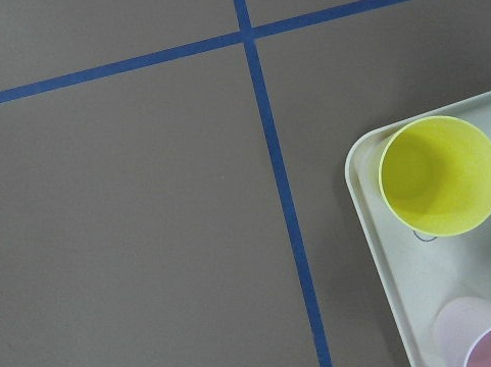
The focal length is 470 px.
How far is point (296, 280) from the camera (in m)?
0.391
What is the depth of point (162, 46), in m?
0.408
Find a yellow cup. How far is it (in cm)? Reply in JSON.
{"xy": [440, 170], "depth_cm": 37.2}
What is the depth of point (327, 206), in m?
0.391
